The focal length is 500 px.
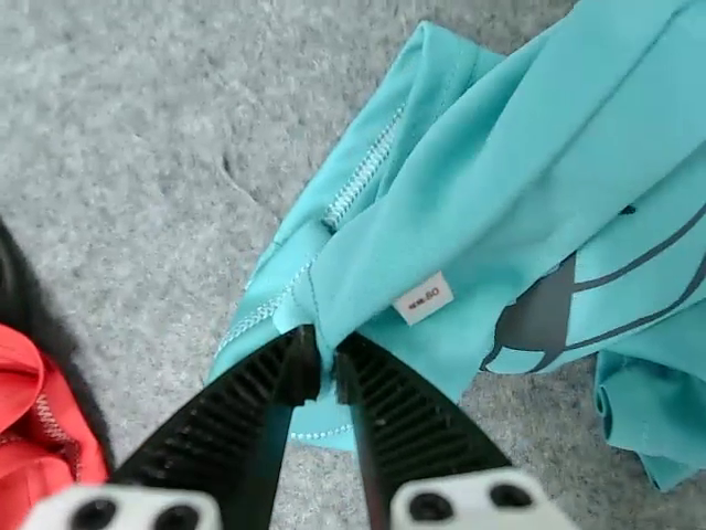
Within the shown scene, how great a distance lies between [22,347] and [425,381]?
0.545ft

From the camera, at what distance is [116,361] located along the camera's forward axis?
0.678 feet

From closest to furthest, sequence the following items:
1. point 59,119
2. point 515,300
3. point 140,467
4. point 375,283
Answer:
point 140,467
point 375,283
point 515,300
point 59,119

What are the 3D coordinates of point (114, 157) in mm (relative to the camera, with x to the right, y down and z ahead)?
(-86, -38, 191)

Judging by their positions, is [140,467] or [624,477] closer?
[140,467]

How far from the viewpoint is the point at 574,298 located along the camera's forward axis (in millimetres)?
157

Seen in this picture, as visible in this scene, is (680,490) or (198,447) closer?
(198,447)

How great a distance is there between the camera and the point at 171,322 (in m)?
0.201

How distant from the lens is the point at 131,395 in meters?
0.209

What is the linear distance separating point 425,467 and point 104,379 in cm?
16.8

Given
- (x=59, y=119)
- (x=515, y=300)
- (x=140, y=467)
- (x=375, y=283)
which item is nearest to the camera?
(x=140, y=467)

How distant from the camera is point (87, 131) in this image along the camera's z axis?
0.625 ft

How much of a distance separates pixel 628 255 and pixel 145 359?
0.591 feet

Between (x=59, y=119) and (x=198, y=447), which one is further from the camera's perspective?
(x=59, y=119)

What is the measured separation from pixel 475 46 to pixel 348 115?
48 mm

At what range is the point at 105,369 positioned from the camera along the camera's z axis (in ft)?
0.682

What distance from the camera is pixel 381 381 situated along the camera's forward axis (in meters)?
0.108

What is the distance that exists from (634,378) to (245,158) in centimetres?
15.2

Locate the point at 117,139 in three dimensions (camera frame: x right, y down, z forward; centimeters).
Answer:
(-8.4, -4.5, 19.0)

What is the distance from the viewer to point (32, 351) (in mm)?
195

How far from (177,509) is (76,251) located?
0.156 metres

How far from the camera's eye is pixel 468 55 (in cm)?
16.5

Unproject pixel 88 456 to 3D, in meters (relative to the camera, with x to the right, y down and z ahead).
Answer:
(-0.103, 0.081, 0.207)
